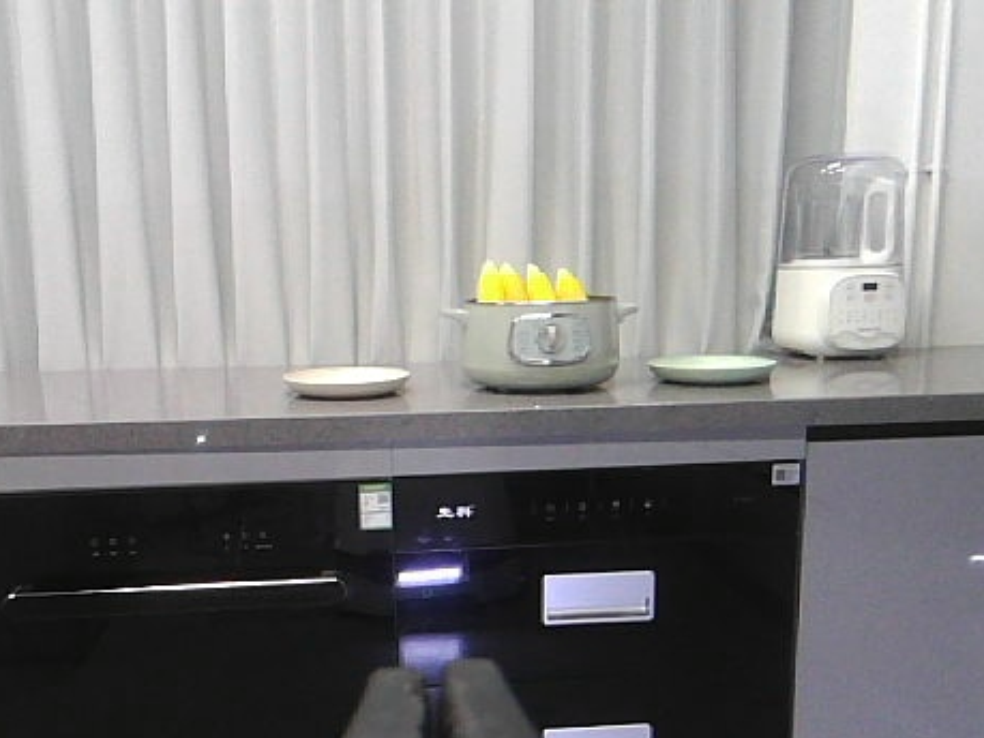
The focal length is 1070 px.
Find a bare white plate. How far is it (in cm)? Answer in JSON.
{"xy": [335, 380], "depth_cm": 167.3}
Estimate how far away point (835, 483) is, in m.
1.505
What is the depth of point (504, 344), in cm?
154.1
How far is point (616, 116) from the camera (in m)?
1.975
